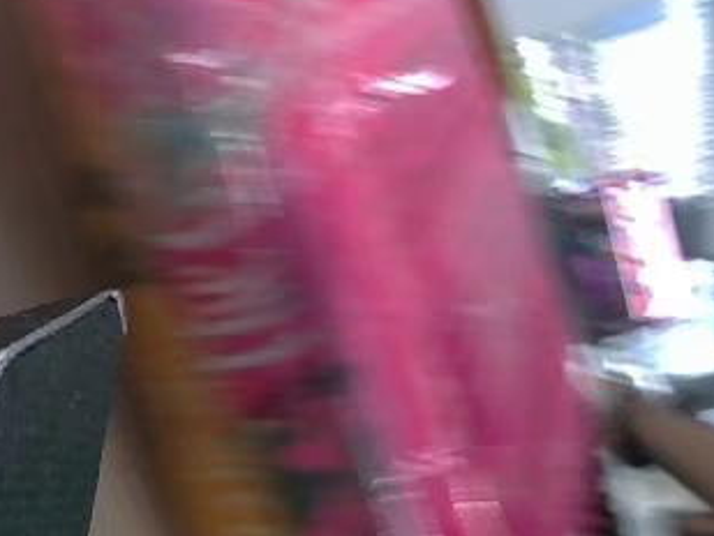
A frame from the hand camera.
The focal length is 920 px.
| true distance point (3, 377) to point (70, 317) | 17 millimetres |
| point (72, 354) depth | 88 millimetres |
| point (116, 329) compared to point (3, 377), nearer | point (3, 377) |
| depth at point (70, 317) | 88 millimetres |
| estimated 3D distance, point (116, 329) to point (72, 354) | 11 millimetres |
